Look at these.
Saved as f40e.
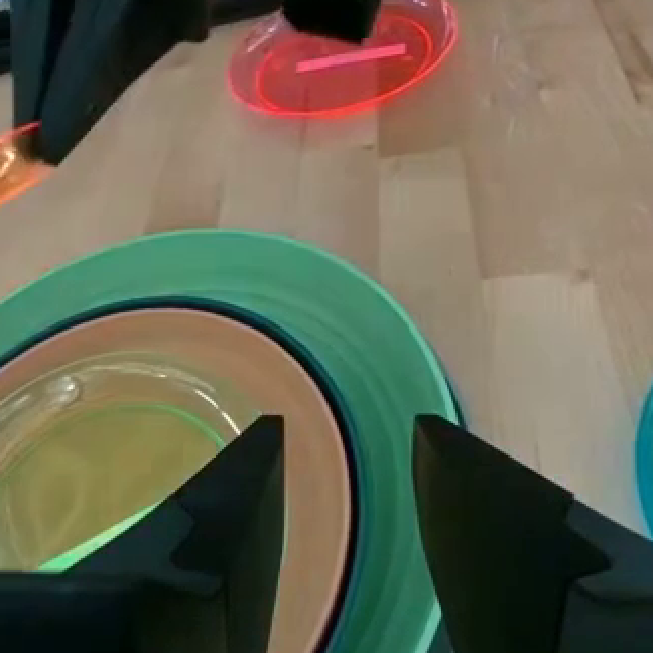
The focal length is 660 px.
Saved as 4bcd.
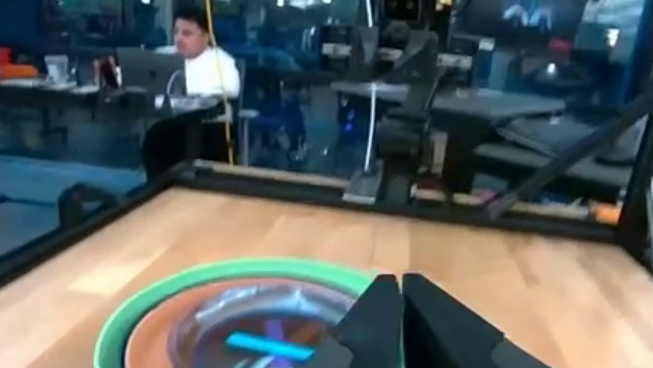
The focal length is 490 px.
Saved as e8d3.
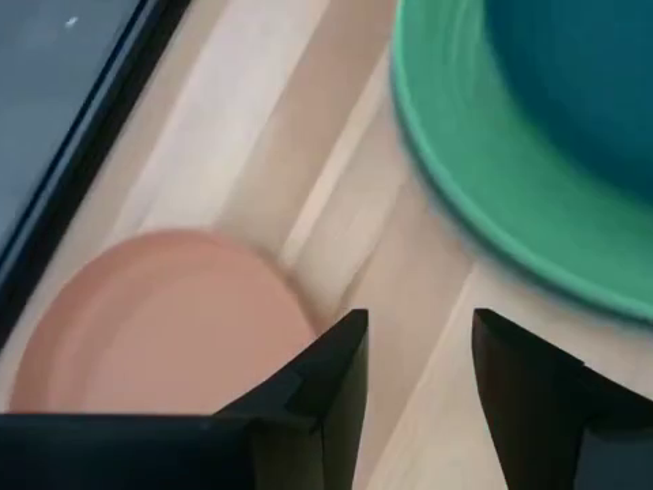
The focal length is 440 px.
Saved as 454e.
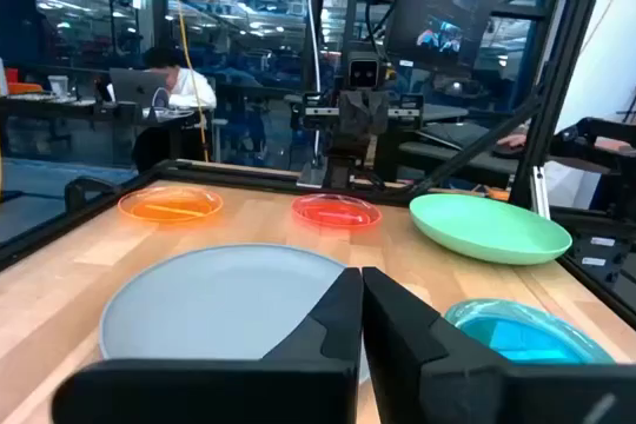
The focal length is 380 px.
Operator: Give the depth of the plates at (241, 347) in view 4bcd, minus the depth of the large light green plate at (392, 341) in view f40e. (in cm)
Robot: 10.5 centimetres
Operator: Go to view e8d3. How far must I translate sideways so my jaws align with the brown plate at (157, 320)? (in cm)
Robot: Left by 13.2 centimetres
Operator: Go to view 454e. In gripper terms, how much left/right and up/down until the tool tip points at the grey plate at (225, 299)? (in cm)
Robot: Left by 11.1 centimetres / down by 16.0 centimetres
